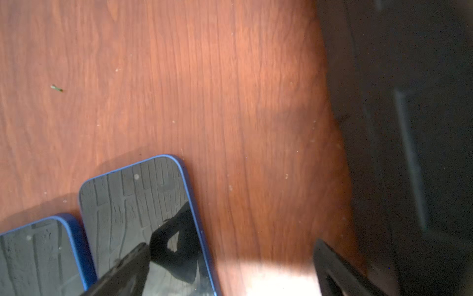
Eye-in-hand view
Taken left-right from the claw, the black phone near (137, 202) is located 0.064m left.
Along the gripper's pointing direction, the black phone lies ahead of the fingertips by 0.022m.
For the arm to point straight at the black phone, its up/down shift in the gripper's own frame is 0.010m up.
